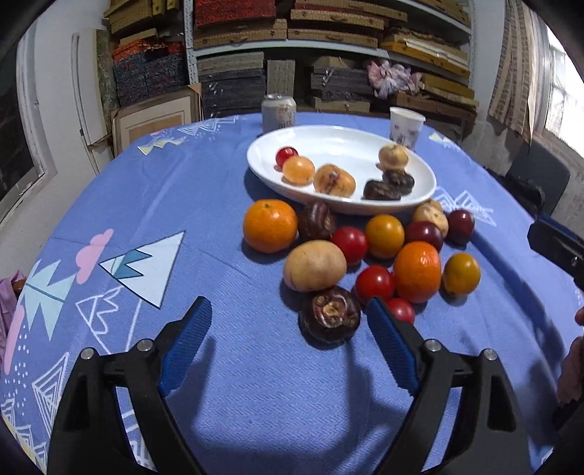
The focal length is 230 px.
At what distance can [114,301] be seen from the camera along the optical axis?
155mm

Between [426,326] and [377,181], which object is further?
[377,181]

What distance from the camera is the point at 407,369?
6.2 centimetres

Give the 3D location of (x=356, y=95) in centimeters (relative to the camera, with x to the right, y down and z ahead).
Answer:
(41.0, -88.2, 111.3)

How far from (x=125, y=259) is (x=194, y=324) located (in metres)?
0.164

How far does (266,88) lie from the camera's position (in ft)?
3.631

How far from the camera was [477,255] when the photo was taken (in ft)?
0.621

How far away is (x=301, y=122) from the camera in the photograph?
18.79 inches

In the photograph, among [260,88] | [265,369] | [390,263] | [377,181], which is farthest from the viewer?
[260,88]

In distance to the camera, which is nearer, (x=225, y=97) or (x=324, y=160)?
(x=324, y=160)

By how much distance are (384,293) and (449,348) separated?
2.92 inches

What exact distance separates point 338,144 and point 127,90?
1.564 m

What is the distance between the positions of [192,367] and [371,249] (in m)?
0.164

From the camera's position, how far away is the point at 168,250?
201mm

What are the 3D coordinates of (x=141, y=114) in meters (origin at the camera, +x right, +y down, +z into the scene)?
(-0.894, -0.771, 0.987)

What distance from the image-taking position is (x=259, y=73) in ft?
3.364

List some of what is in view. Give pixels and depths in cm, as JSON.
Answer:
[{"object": "drink can", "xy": [279, 113], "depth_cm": 35.6}, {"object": "dark brown fruit", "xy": [330, 314], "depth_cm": 13.4}, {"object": "tan fruit", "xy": [315, 265], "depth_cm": 14.0}, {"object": "small red tomato", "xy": [285, 155], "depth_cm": 27.4}, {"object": "white plate", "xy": [339, 146], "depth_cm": 35.5}, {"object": "paper cup", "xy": [406, 126], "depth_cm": 33.3}]

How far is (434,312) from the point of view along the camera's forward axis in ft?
0.489
